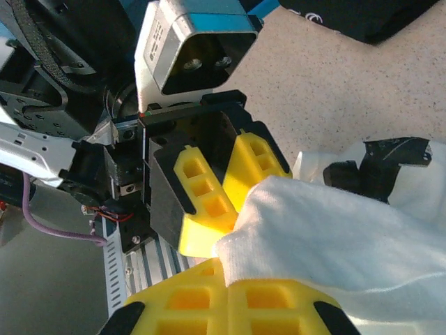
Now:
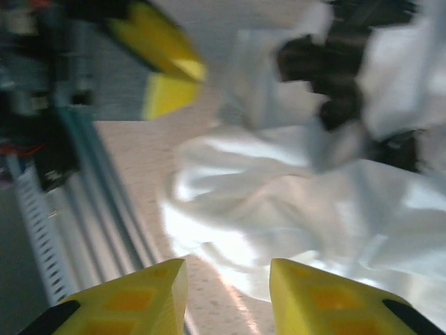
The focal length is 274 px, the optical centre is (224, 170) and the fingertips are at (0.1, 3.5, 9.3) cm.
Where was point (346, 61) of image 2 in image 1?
[378, 182]
